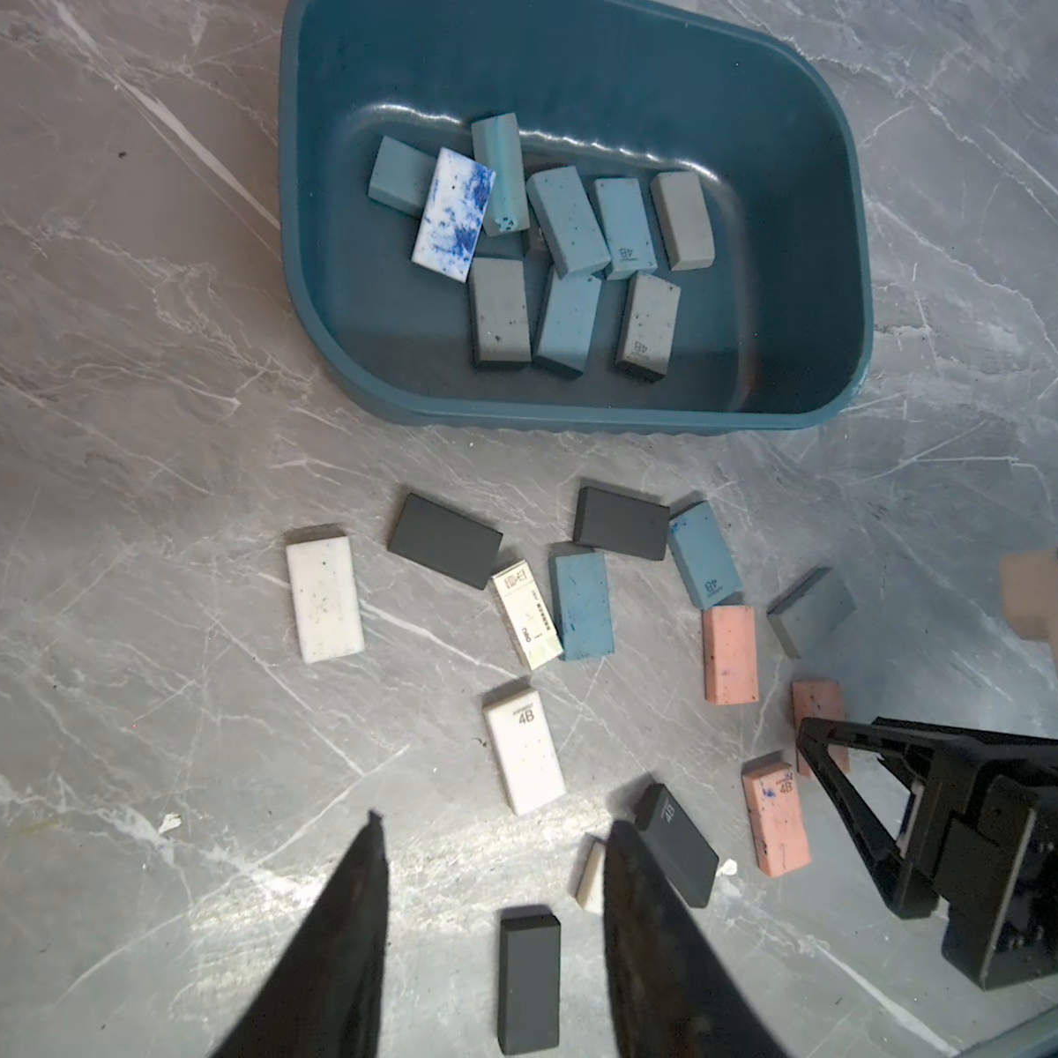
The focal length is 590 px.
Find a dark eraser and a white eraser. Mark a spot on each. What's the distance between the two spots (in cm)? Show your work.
Dark eraser: pixel (440, 538), depth ≈ 25.2 cm
White eraser: pixel (322, 563), depth ≈ 23.6 cm
Difference in the image plane ≈ 4.6 cm
Depth difference = 25.2 − 23.6 = 1.6 cm
Distance = √(difference in the image plane² + depth difference²) = √(4.6² + 1.6²) = 4.9 cm
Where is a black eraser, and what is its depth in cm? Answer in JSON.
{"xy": [681, 850], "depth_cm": 26.5}
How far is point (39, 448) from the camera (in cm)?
22.1
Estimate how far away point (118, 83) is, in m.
0.241
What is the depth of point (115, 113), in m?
0.240
